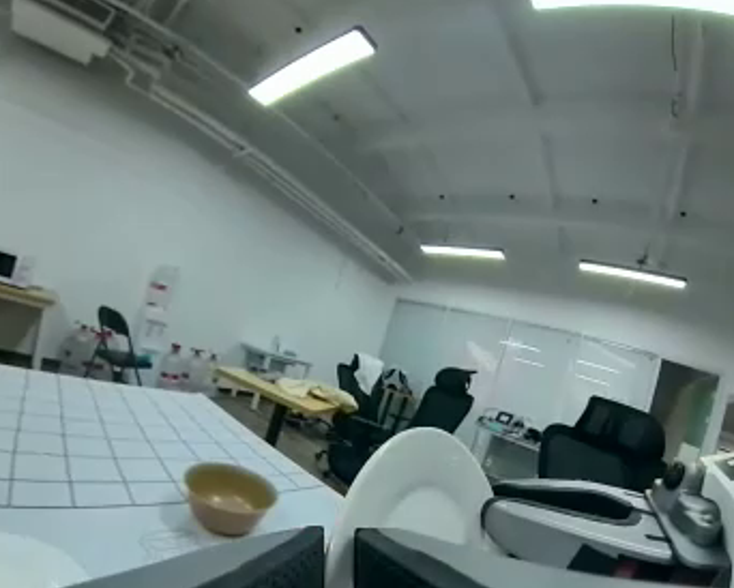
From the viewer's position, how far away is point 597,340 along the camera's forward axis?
13.800 feet

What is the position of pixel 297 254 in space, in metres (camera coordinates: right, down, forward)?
(-0.979, -0.581, 4.615)

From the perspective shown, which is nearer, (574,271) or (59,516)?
(59,516)

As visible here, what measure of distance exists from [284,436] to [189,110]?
3368 mm

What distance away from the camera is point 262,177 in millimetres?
3884

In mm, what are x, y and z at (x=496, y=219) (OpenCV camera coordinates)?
(1817, -1080, 4559)

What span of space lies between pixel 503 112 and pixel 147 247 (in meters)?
3.892

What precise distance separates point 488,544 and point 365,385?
9.592 ft

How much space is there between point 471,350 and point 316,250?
114.11 inches

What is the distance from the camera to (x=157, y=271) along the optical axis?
3.084 meters

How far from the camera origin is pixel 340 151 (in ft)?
14.991

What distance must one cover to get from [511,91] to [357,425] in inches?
130.58

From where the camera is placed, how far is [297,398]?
1.537m

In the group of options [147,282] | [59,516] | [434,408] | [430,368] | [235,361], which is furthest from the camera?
[430,368]

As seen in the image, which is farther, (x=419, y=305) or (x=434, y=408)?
(x=419, y=305)

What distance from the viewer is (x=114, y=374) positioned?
2473 millimetres

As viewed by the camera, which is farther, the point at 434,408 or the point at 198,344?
the point at 198,344

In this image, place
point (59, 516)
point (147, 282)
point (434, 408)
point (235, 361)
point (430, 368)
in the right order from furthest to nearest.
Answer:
point (430, 368) > point (235, 361) > point (147, 282) > point (434, 408) > point (59, 516)

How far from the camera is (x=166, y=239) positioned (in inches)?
125.08

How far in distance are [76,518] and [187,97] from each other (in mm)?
3904

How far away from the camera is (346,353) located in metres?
5.508

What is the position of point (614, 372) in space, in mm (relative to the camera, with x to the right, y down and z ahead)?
(3490, 924, 3916)

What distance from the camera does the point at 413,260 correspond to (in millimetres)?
6364
